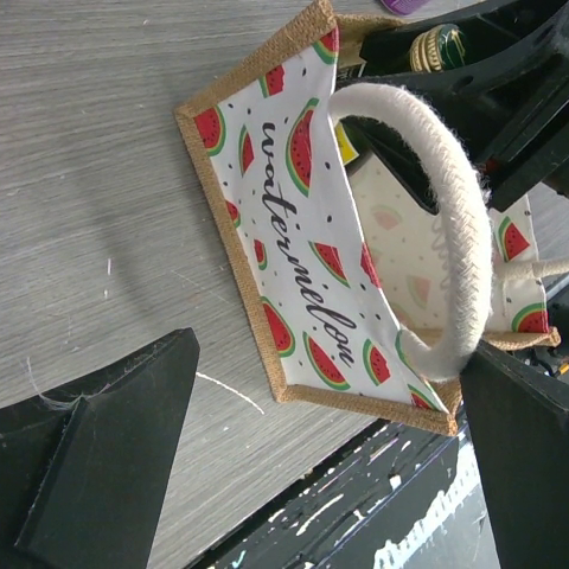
Only counting the approach direction, the bag at x=334, y=344 is forward of the fingertip plane by 2.7 inches.
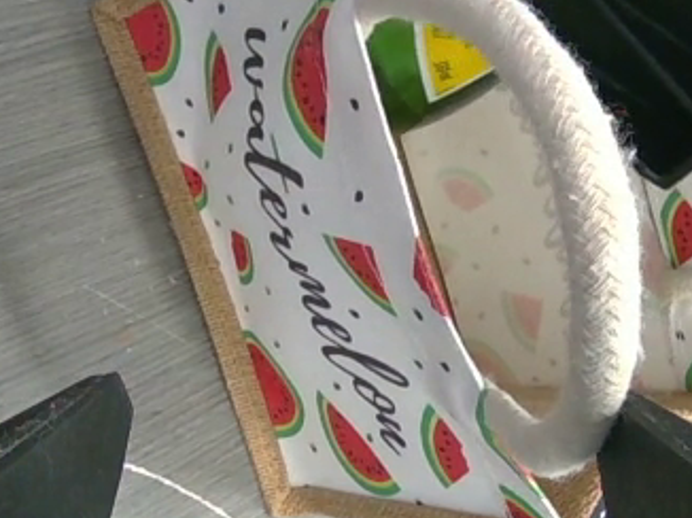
Only counting the approach direction, the bag at x=374, y=423 is forward of the fingertip plane by 2.7 inches.
